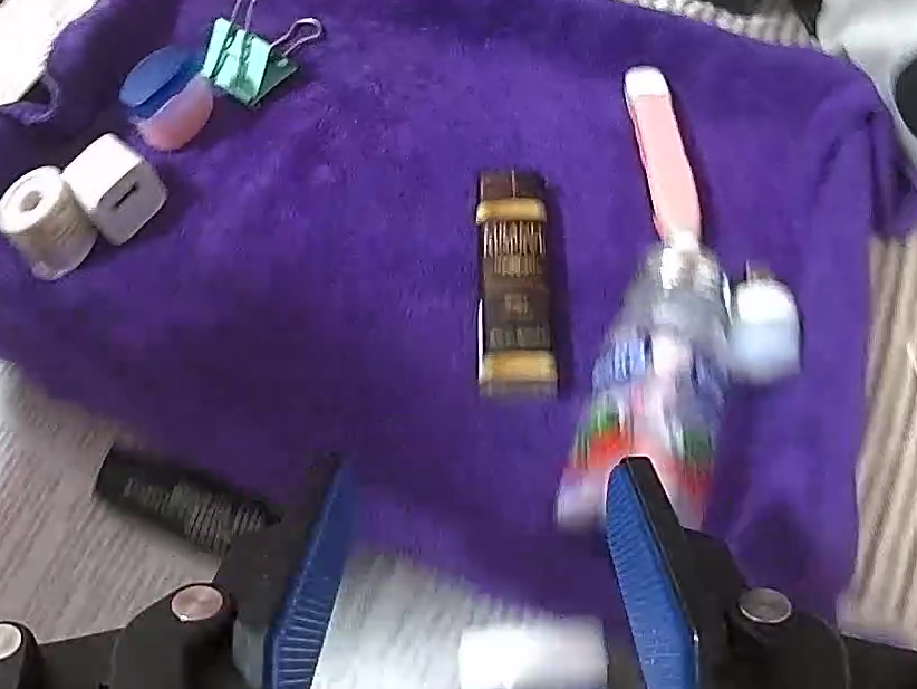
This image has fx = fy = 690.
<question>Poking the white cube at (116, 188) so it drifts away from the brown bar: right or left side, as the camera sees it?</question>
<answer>Right</answer>
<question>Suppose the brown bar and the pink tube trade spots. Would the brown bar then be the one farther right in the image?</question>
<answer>Yes</answer>
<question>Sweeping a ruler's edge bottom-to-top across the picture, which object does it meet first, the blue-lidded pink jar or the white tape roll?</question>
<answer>The white tape roll</answer>
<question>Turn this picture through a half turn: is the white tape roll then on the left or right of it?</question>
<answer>Right</answer>
